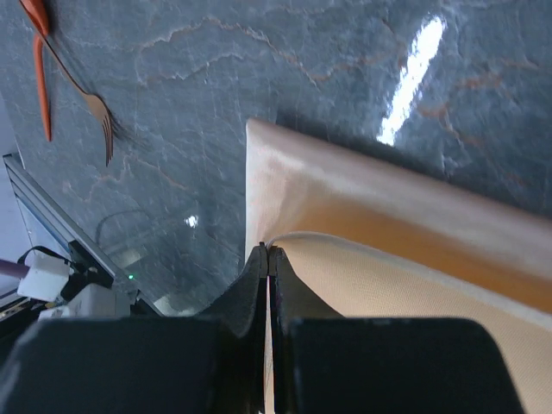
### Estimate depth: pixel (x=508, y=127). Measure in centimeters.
approx. 10.7 centimeters

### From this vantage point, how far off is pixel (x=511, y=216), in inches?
approx. 4.3 inches

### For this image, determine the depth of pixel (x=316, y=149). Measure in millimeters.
approx. 142 millimeters

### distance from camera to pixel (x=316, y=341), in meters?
approx. 0.033 meters

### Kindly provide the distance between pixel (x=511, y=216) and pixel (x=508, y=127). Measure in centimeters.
approx. 2.9 centimeters

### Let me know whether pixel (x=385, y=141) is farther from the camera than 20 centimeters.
no

